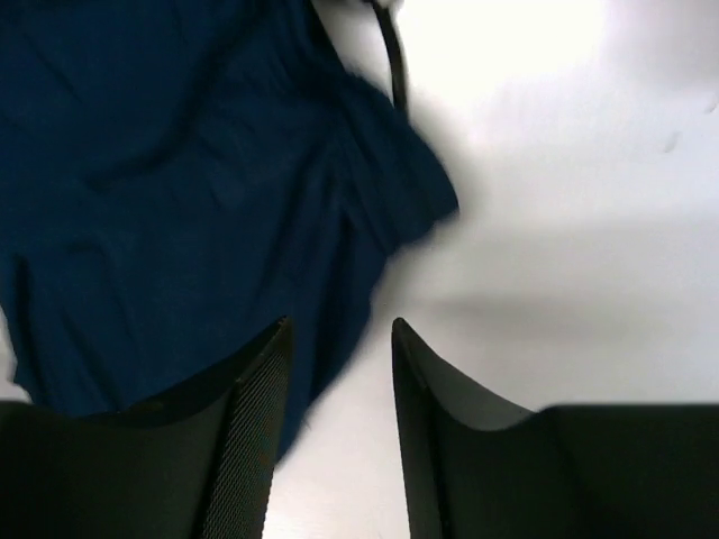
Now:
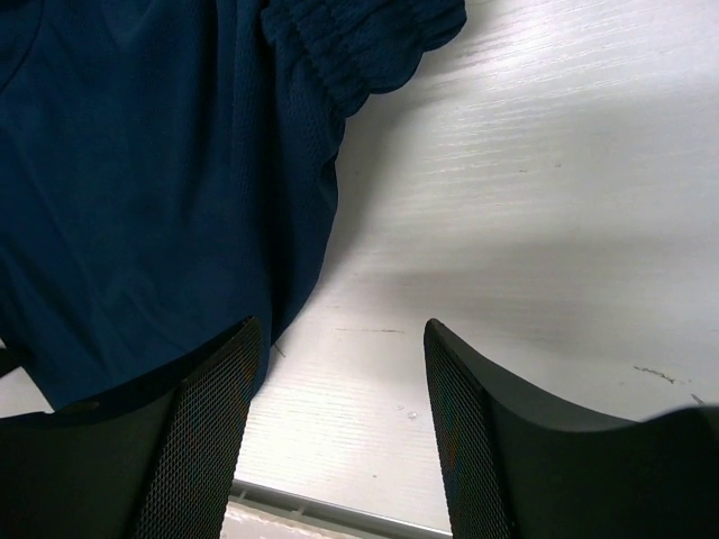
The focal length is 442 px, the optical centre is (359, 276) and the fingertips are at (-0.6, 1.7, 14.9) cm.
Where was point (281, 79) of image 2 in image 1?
[354, 237]
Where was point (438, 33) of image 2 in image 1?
[442, 212]
